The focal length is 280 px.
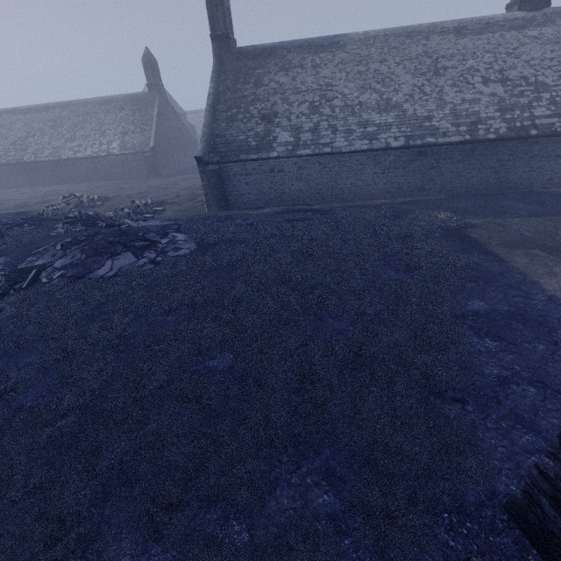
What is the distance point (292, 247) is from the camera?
35.1 ft

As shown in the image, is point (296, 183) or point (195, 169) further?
point (195, 169)

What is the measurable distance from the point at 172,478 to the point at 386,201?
16.5 metres

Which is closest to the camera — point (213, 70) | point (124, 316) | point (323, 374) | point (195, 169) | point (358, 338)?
point (323, 374)

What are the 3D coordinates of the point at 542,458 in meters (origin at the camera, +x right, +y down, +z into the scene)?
(2.83, 1.92, 3.03)

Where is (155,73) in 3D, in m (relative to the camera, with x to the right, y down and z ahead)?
(-14.81, -24.57, 33.25)

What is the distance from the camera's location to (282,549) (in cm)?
329

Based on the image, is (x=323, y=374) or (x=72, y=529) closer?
(x=72, y=529)

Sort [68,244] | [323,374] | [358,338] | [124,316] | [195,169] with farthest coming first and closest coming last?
1. [195,169]
2. [68,244]
3. [124,316]
4. [358,338]
5. [323,374]

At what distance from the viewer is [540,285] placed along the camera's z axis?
7.91 meters

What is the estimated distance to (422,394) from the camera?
475 cm

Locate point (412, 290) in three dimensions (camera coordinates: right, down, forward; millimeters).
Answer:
(3652, 279, 7766)

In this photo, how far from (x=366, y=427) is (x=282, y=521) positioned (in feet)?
5.62

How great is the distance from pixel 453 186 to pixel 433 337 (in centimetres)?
1410

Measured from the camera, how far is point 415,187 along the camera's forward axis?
1636 centimetres

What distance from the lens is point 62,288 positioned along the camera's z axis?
9414 millimetres

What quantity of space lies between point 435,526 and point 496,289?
22.0 feet

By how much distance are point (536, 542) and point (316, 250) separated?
8.82m

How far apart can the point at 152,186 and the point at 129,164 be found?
798 centimetres

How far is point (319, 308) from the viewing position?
291 inches

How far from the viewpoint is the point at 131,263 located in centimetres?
1120

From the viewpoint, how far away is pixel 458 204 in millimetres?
14797

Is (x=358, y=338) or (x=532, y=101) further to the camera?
(x=532, y=101)
